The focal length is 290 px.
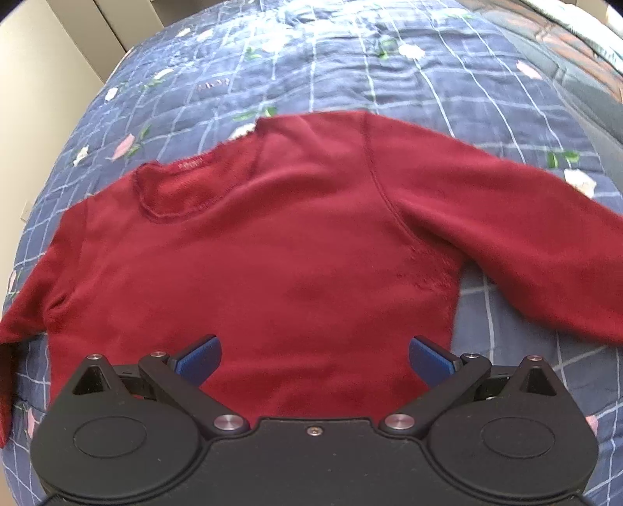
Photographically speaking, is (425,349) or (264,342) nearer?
(425,349)

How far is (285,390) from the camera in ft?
0.560

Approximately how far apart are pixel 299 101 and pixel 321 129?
0.255 ft

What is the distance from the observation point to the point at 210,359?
12.3 cm

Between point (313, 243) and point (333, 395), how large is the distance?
0.103 m

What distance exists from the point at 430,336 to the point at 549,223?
13.8cm

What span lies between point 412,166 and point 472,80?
0.619 ft

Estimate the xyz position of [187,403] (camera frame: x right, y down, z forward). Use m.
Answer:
(-0.034, 0.036, 0.065)

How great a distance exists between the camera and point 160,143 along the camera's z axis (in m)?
0.328

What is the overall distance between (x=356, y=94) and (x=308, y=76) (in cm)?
8.1

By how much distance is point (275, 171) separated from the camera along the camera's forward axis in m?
0.241

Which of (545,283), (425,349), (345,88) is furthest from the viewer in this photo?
(345,88)

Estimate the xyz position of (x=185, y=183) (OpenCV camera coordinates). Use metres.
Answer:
(-0.136, -0.087, 0.273)

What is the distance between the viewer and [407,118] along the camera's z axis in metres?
0.247

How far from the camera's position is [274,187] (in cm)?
23.2

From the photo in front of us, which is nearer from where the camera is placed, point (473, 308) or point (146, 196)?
point (473, 308)

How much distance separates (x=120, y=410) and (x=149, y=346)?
0.181 m

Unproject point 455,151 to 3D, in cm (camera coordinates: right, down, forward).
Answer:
(11.8, -9.9, 21.4)

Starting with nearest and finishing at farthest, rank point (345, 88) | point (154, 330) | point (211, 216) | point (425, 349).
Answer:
point (425, 349)
point (154, 330)
point (211, 216)
point (345, 88)

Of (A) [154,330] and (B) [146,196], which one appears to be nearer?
(A) [154,330]

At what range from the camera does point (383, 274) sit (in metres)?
0.184

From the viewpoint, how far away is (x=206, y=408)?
2.53 inches

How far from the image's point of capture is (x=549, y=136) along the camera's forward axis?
0.212m
